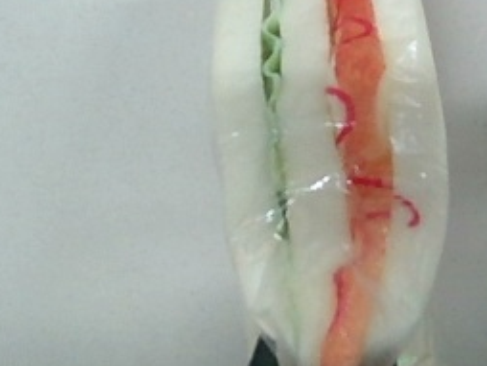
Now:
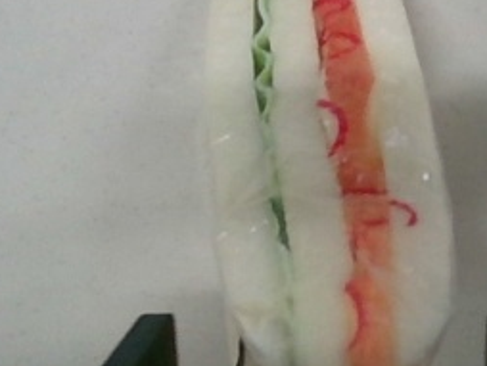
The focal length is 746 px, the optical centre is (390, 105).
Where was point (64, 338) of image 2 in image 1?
[168, 274]
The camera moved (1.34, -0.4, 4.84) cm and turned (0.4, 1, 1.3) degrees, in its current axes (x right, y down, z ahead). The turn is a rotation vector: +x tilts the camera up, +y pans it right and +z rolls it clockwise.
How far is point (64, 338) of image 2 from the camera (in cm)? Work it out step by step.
In image 1: (168, 274)
Lens distortion: small
Without the rotation = (168, 274) rotated by (-0.4, -1, -1.3) degrees = (157, 286)
Shift in x = 157 − 64 = 93 px
Pixels from centre = 157 − 390 = -233 px
Depth = (focal length × move right − pixels from centre × move ahead) ÷ shift = (746 × 1.34 − (-233) × 4.84) ÷ 93 = (999.64 − (-1127.72)) ÷ 93 = 2127.36 ÷ 93 = 22.9 cm
